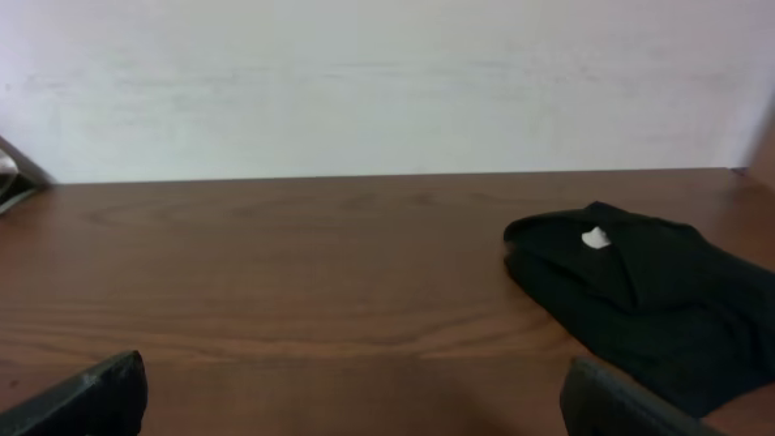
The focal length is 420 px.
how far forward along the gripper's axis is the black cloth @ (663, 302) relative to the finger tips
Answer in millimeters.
171 millimetres from the fingertips.
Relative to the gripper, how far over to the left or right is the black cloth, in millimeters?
Looks like 211 millimetres right.
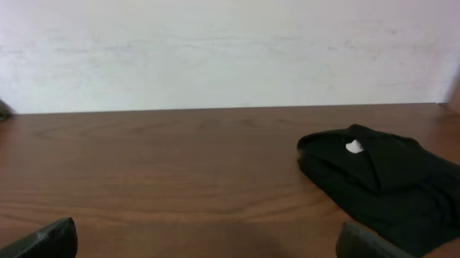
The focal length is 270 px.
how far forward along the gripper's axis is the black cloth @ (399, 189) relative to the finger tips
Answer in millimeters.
173 millimetres from the fingertips.
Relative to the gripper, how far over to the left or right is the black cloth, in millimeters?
Looks like 211 millimetres right.
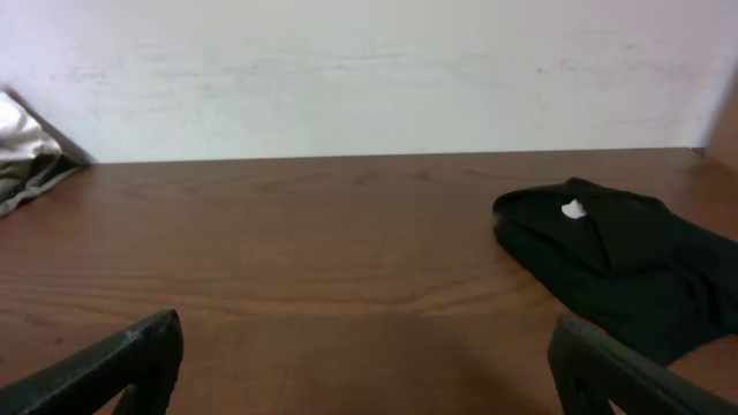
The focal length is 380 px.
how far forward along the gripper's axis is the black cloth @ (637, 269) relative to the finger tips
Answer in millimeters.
173 millimetres from the fingertips.
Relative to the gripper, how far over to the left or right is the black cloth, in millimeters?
Looks like 211 millimetres right.
